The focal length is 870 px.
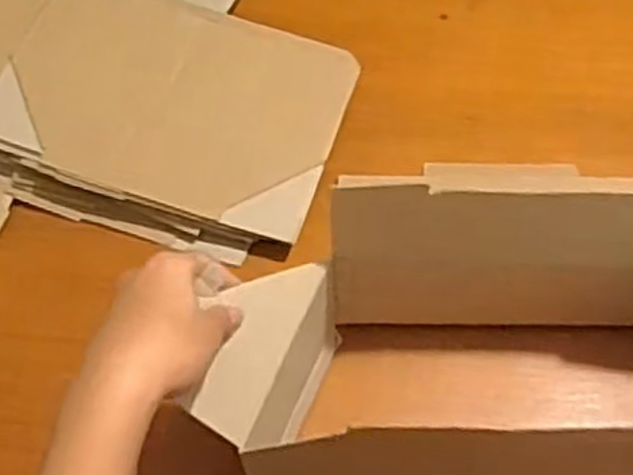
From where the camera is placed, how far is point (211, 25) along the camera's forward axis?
2.425 feet

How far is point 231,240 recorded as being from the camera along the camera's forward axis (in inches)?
26.82

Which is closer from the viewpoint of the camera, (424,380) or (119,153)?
(424,380)

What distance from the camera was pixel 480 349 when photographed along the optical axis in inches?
25.51

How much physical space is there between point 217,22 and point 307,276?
297mm

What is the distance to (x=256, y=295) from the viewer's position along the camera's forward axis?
1.681ft

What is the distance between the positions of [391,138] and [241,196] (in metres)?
0.139

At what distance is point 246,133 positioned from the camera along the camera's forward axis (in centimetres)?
70.5

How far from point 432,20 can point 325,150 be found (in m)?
0.186

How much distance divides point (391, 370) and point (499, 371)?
0.080m

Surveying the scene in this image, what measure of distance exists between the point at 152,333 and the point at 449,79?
0.441 metres

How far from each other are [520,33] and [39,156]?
42.6 centimetres

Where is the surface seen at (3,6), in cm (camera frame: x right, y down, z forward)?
(-25.4, -18.9, 72.9)

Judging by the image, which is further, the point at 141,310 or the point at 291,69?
the point at 291,69

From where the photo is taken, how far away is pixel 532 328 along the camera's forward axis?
0.650 m

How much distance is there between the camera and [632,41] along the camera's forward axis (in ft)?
2.523

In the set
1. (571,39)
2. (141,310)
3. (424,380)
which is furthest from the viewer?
(571,39)

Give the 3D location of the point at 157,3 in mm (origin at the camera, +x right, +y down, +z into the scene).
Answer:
(-133, -197, 743)

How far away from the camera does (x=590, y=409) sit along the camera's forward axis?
60.1 centimetres

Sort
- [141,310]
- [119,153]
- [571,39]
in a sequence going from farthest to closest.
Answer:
[571,39], [119,153], [141,310]

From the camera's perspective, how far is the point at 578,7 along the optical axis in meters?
0.791

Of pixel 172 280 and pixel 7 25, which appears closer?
pixel 172 280

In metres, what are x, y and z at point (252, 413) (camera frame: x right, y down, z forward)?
(-0.036, 0.100, 0.504)
